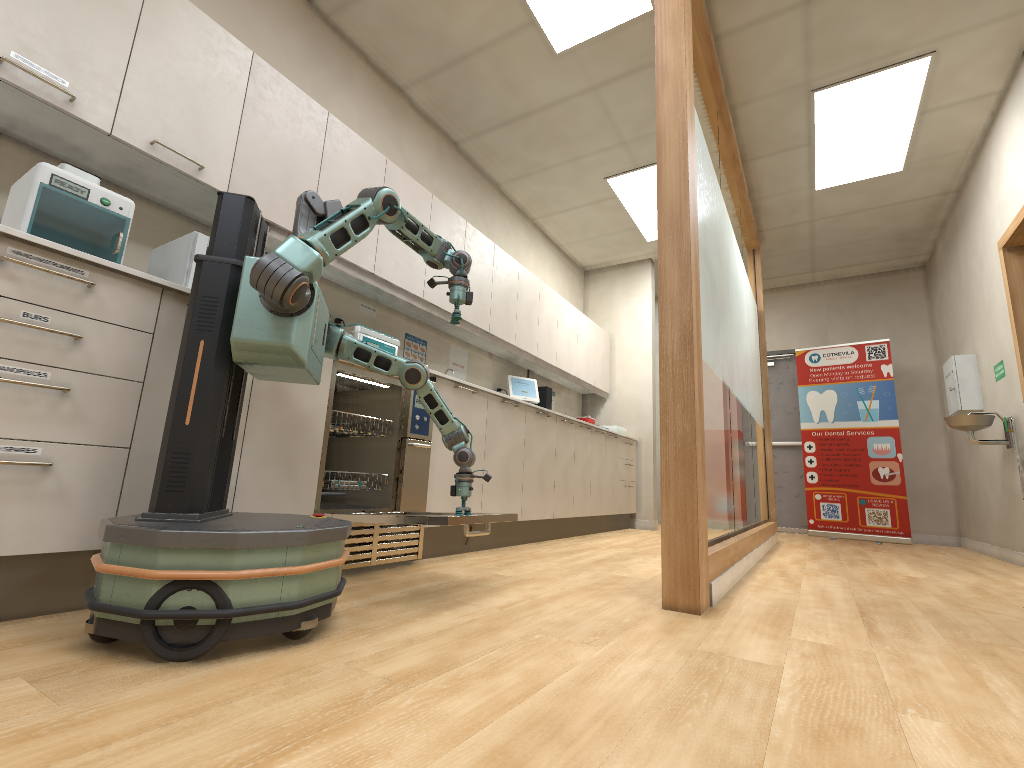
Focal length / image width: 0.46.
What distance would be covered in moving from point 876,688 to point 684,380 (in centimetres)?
97.0

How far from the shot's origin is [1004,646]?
1377 millimetres

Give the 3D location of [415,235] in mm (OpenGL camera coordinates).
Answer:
(-284, 436, -1436)

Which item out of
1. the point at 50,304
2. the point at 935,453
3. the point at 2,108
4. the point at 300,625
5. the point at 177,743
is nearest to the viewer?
the point at 177,743

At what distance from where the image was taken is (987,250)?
3565mm

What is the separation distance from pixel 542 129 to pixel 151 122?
2596mm

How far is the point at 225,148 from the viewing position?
192.6cm

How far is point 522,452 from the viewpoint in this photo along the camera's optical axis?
3142 millimetres

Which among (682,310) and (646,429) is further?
(646,429)

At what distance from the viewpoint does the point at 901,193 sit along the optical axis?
13.582 ft

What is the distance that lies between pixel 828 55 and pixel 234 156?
3.29 metres

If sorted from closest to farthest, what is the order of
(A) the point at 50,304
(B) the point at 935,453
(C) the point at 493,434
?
(A) the point at 50,304 < (C) the point at 493,434 < (B) the point at 935,453

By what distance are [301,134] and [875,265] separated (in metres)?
5.92

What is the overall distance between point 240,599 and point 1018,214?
4.41m

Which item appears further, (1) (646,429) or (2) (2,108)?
(1) (646,429)

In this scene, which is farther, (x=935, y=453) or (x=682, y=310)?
(x=935, y=453)

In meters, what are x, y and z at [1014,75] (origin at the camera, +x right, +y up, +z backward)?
(3.018, 1.853, -2.935)

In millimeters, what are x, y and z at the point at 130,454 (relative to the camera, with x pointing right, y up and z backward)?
(-1048, -194, -1342)

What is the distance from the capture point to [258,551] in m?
1.05

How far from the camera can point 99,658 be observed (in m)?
0.97

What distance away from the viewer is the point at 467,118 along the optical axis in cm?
353.6

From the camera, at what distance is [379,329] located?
3010 millimetres

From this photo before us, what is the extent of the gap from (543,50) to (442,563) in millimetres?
2980
